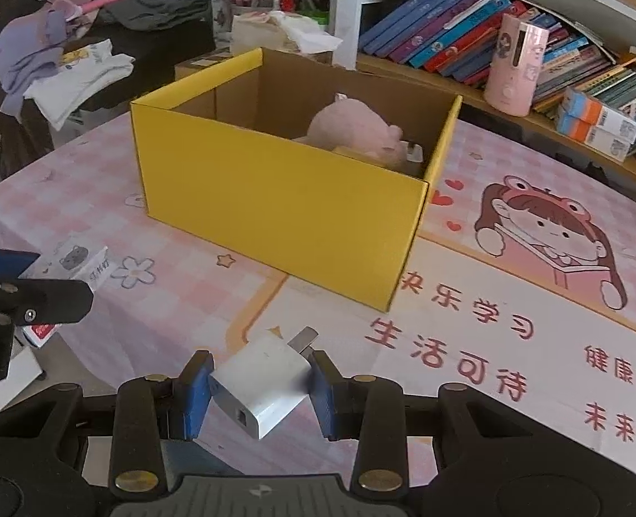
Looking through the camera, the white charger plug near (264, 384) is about 4.9 in away.
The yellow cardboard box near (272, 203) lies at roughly 11.9 in from the camera.
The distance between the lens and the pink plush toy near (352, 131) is 14.8 in.
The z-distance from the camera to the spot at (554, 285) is 14.9 in.
